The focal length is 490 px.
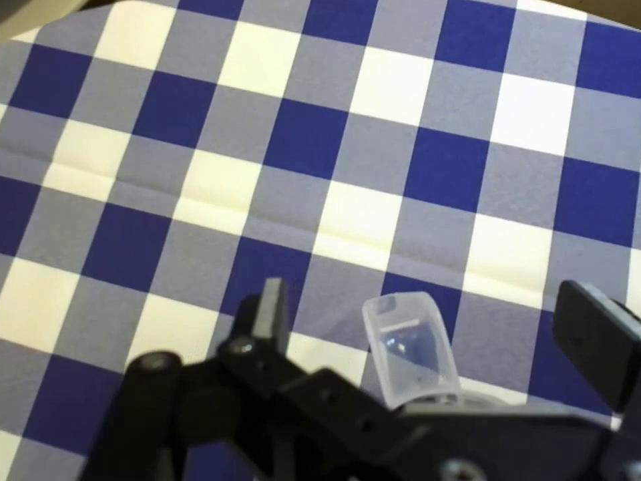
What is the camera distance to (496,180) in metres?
0.266

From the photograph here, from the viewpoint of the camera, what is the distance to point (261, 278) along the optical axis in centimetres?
26.3

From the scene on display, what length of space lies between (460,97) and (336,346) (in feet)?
0.512

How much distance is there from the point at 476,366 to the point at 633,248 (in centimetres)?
10.4

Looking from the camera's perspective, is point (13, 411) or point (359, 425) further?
point (13, 411)

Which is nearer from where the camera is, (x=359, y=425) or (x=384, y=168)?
(x=359, y=425)

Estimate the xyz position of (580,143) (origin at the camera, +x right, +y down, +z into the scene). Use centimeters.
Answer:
(14.3, -5.3, 26.8)

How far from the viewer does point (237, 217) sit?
272mm

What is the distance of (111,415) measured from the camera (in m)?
0.095

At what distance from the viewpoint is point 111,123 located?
0.290 metres

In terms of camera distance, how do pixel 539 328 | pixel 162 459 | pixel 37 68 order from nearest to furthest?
1. pixel 162 459
2. pixel 539 328
3. pixel 37 68

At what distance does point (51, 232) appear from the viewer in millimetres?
277

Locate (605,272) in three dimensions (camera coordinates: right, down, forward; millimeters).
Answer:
(147, 16, 251)

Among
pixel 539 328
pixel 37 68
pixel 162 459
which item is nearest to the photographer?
pixel 162 459

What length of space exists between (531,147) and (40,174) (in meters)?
0.279

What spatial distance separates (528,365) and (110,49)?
0.299 m

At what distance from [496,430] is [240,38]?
27.1 centimetres

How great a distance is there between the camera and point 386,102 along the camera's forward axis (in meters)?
0.281

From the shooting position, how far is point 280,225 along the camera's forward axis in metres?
0.269

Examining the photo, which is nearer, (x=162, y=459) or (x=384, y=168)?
(x=162, y=459)

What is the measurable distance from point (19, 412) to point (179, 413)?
8.17 inches

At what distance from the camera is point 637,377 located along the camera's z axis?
0.335ft

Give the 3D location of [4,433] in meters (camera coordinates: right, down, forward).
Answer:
(-0.162, 0.099, 0.254)
